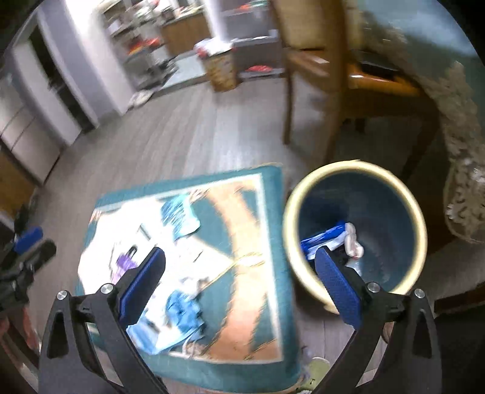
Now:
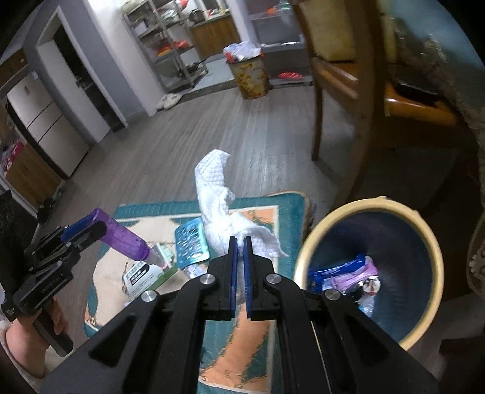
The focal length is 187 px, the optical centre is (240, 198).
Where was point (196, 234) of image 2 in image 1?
[182, 209]
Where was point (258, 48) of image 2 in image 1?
[229, 43]
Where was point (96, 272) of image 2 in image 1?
[81, 263]
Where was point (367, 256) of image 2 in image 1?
[346, 222]
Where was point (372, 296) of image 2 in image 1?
[357, 260]
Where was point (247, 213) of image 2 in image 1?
[229, 184]
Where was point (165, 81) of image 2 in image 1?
[136, 79]
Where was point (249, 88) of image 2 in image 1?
[220, 81]
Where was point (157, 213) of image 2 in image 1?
[140, 195]
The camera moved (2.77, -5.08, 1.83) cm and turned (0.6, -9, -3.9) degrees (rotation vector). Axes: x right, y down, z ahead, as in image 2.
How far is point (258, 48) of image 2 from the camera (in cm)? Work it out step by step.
Match in image 1: (229, 43)
Lens distortion: too large to triangulate
Depth ≈ 88.0 cm
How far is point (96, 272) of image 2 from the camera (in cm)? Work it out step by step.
Match in image 1: (81, 263)
Lens distortion: too large to triangulate
Depth ≈ 37.5 cm
